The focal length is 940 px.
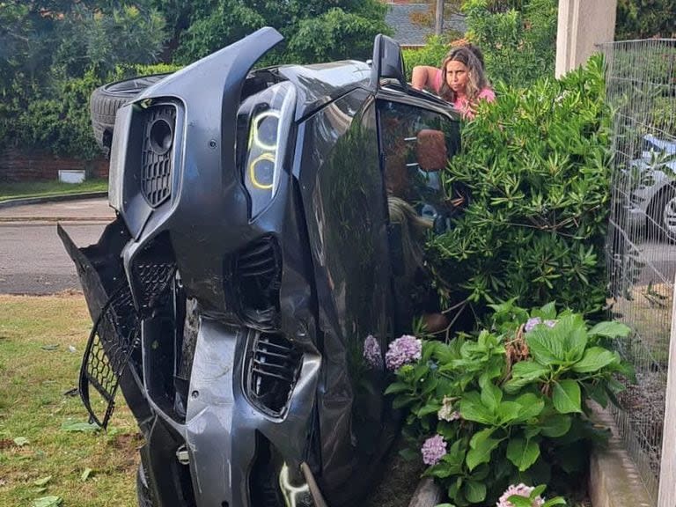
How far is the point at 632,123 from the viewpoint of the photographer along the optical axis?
3.57m

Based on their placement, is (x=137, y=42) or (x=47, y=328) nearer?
(x=47, y=328)

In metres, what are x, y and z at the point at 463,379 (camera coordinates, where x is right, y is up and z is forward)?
(0.43, -0.44, 3.23)

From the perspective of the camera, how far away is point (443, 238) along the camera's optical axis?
4078mm

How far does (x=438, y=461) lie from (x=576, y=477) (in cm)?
61

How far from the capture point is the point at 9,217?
60.9 feet

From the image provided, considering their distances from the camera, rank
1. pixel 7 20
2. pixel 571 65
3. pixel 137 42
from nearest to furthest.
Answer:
pixel 571 65, pixel 7 20, pixel 137 42

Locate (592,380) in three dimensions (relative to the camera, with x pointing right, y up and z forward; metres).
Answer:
(0.86, -0.43, 3.18)

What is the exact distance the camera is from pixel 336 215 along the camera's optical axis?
9.72ft

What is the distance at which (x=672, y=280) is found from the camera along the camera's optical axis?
9.67 ft

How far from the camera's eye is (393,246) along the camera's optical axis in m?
3.67

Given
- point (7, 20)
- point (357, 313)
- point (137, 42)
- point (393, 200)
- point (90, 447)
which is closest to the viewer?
point (357, 313)

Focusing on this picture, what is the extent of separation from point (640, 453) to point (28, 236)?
45.7ft

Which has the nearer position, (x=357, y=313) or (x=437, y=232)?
(x=357, y=313)

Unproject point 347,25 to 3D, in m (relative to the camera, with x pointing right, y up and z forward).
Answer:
(0.27, 6.71, 27.56)

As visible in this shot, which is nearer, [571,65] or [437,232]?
[437,232]

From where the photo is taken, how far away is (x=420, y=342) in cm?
353

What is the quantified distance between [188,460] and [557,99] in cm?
266

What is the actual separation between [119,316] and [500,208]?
1.73 meters

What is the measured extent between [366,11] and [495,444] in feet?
94.1

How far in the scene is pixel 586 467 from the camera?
347 cm

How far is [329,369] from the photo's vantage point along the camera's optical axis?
9.25ft

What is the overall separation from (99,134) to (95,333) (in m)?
1.04
